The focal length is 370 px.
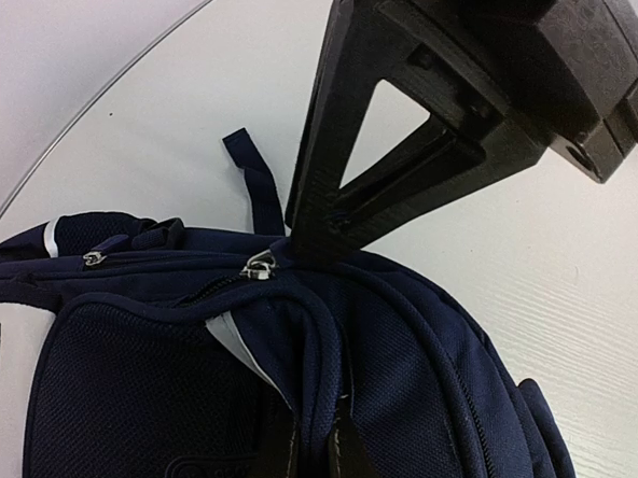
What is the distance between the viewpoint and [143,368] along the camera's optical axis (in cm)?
11.1

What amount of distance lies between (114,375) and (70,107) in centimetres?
45.8

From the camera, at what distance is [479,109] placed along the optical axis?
85 mm

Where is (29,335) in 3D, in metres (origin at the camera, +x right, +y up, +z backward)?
(-0.132, -0.046, -0.128)

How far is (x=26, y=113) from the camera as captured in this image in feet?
1.133

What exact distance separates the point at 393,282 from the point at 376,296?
15 millimetres

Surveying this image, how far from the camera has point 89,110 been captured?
38.9 cm

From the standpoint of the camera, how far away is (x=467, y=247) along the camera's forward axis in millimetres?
260

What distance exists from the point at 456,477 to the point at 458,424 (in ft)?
0.049

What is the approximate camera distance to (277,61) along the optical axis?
0.376m

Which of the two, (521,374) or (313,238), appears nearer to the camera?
(313,238)

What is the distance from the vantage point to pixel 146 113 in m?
0.366

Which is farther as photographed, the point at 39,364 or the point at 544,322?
the point at 544,322

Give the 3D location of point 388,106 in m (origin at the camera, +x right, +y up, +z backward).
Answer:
(0.066, 0.126, -0.328)

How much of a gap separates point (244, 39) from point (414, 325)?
1.395 ft

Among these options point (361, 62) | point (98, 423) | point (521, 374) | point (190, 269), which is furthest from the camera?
point (521, 374)

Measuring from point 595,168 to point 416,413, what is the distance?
0.253ft

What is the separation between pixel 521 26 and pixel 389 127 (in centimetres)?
27.4

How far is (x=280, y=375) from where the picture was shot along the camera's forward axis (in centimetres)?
9.1

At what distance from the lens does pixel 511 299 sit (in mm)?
239

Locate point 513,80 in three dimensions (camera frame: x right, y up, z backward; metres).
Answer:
(0.047, 0.038, -0.074)

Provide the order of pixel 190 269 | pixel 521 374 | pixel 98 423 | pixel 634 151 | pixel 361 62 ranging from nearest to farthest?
1. pixel 361 62
2. pixel 98 423
3. pixel 190 269
4. pixel 521 374
5. pixel 634 151

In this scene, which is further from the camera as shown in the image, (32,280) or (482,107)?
(32,280)
